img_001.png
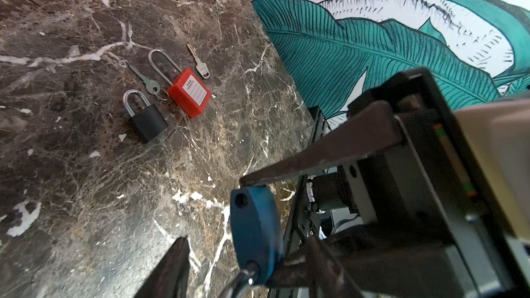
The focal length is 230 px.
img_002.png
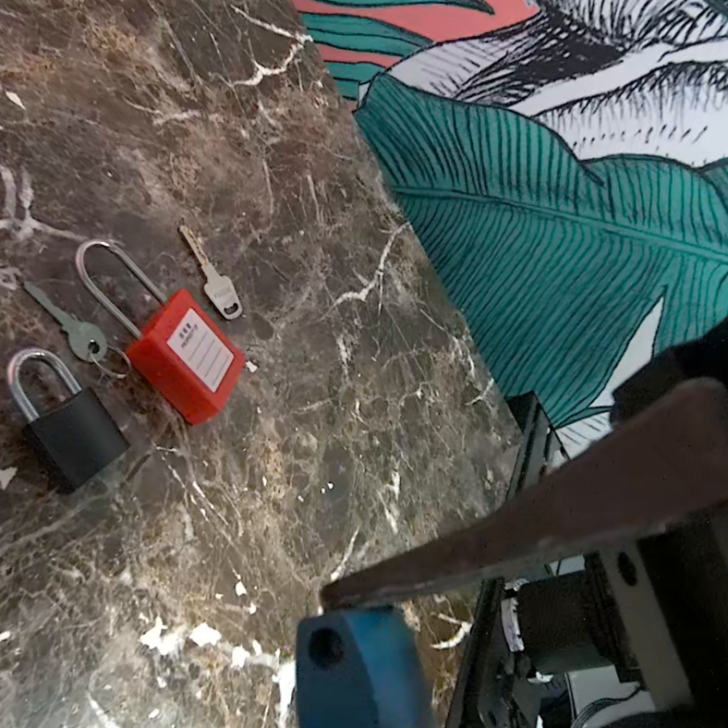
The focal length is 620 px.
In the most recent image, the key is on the left.
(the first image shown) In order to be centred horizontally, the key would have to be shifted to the right.
